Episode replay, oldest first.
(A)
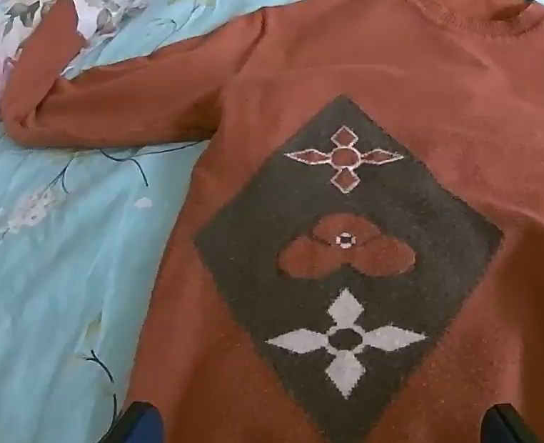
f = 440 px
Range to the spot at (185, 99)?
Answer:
I'd say 36.6 cm.
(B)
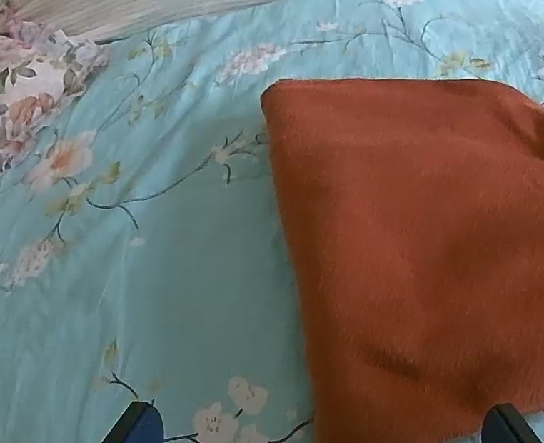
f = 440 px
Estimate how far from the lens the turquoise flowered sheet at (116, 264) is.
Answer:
Looks like 31.8 cm.
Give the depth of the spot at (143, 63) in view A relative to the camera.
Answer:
I'd estimate 43.8 cm.
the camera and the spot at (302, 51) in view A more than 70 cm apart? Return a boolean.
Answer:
False
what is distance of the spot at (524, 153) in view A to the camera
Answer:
The camera is 27.1 cm from the spot at (524, 153) in view A.
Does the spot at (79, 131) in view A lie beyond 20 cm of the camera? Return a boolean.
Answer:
True
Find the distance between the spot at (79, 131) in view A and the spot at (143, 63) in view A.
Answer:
Straight line: 11.1 cm.
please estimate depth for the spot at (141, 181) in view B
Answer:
Depth: 38.7 cm.
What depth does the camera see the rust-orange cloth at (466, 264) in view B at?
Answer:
21.0 cm, roughly.
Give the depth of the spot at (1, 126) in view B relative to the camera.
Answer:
48.8 cm or so.
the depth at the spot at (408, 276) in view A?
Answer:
About 21.6 cm.
